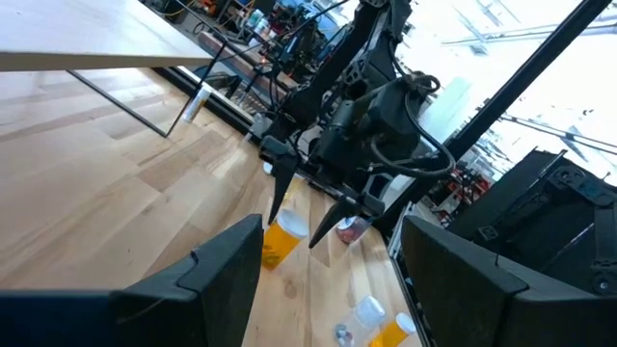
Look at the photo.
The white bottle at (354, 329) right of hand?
Yes
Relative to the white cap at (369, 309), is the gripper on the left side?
Yes
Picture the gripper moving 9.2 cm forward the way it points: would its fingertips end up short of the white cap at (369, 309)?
Yes
